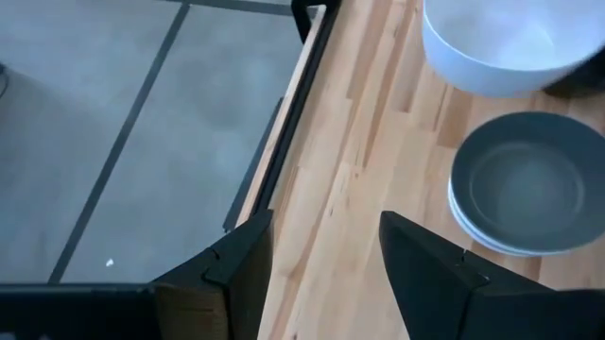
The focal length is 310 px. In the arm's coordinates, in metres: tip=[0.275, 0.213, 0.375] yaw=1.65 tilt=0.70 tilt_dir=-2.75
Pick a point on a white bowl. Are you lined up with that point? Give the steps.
White bowl: at (496, 42)
Spot straight below the gripper: (376, 261)
Gap right in the image ≈ 0.151 m
Gap up in the image ≈ 0.222 m
Image right, in the arm's axes = (cos(yaw), sin(yaw)) = (cos(1.65), sin(1.65)) = (-0.079, 0.997)
Image up, in the arm's axes = (-sin(yaw), cos(yaw)) = (-0.997, -0.079)
Move = gap right * image right + gap up * image up = 0.151 * (-0.079, 0.997) + 0.222 * (-0.997, -0.079) = (-0.233, 0.133) m
Goal = tip + move = (0.275, 0.213) + (-0.233, 0.133) = (0.042, 0.346) m
Length of the move = sqrt((-0.233)^2 + 0.133^2) = 0.268 m
Lined up (within 0.02 m)? 0.268 >= 0.02, so no
